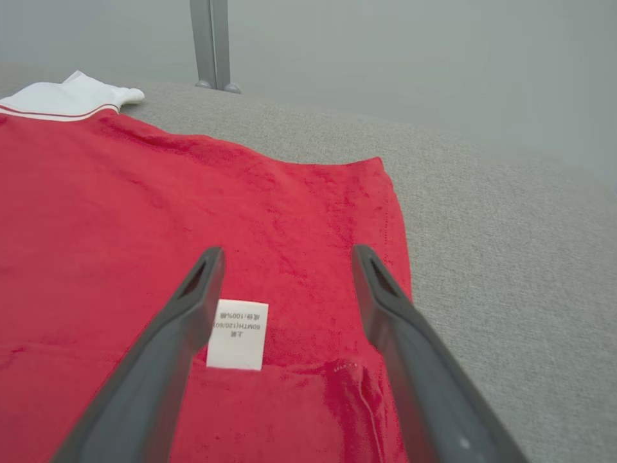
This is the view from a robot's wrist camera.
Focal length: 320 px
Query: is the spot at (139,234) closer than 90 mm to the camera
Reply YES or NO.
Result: NO.
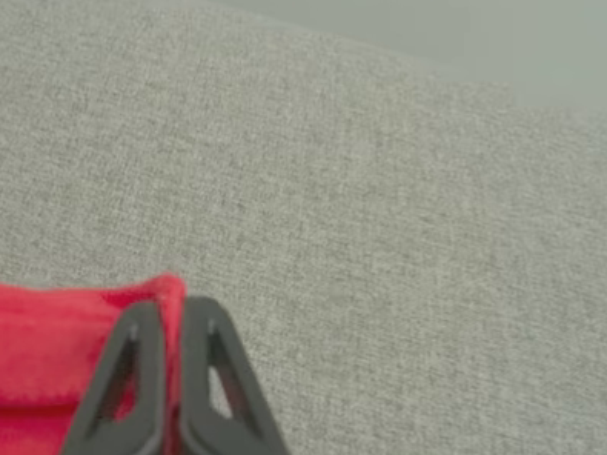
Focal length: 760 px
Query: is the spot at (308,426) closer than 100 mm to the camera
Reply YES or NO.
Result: NO.
